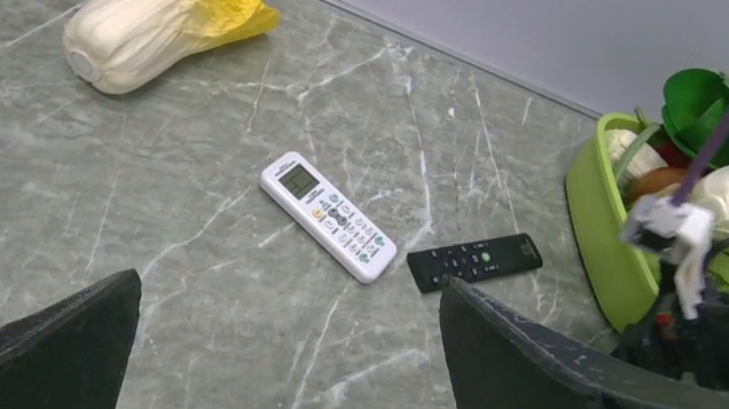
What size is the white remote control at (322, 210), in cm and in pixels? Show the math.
Physical size ~ 13.1 cm
Endpoints: (272, 163), (383, 269)
Size in pixels = sqrt((383 - 272)**2 + (269 - 163)**2) = 153 px
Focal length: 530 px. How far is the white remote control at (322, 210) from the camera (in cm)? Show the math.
Distance = focal length * physical size / size in pixels = 530 * 13.1 / 153 = 45.4 cm
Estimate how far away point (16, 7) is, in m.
0.461
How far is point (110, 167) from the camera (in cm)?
41.9
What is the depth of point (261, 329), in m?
0.398
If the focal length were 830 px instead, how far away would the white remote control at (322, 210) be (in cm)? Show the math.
Distance = focal length * physical size / size in pixels = 830 * 13.1 / 153 = 71.1 cm
